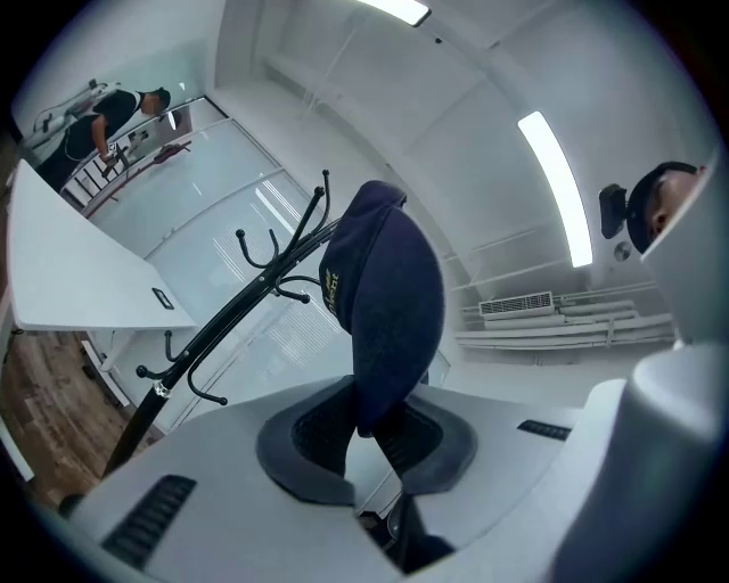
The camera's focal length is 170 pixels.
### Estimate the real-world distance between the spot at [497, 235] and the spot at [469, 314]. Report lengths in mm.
1332 millimeters

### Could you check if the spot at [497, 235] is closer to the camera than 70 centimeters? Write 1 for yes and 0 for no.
0

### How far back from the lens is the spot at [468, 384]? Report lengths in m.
1.986 meters

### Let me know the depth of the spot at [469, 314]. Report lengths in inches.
95.6 inches

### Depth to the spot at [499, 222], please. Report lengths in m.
1.460 meters

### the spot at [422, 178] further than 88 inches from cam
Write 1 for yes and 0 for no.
0

